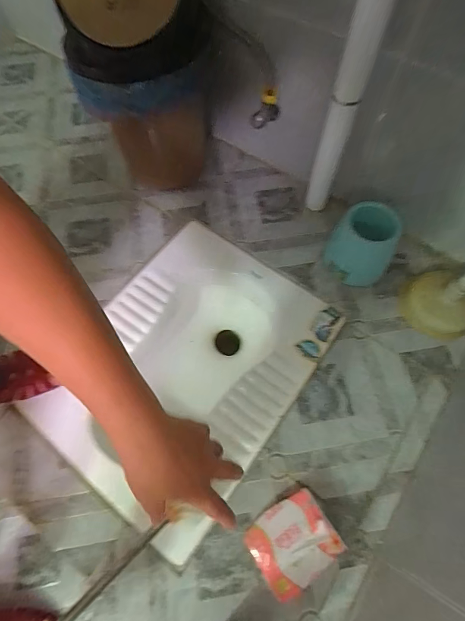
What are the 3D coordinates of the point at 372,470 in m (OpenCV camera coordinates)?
(0.230, 0.261, 0.553)

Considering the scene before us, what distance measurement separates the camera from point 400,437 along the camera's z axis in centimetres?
57.0

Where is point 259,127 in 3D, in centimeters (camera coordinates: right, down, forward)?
(5.7, -39.3, 72.4)

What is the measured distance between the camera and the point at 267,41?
0.600 meters

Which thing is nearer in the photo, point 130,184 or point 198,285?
point 198,285

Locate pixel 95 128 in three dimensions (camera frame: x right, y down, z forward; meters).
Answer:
(-0.350, -0.466, 0.862)

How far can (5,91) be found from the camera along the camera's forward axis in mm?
951

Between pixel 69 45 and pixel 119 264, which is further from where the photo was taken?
pixel 119 264

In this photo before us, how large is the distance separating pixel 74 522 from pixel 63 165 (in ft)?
2.515

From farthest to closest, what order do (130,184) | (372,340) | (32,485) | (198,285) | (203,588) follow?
(130,184) → (198,285) → (372,340) → (32,485) → (203,588)

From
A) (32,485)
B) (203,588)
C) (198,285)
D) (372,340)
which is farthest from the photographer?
(198,285)

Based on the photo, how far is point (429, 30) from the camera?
0.451 meters

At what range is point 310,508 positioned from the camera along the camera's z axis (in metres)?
0.494

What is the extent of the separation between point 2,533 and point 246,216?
874 millimetres

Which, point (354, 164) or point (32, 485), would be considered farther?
point (354, 164)

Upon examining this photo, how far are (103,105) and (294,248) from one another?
1.470ft

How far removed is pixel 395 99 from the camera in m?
0.538

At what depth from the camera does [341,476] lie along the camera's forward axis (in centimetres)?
55.1

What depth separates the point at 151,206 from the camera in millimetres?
786

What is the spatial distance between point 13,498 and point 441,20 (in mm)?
924

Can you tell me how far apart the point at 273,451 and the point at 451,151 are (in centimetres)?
61.3

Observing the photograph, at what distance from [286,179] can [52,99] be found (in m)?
0.681

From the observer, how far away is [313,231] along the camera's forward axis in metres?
0.728
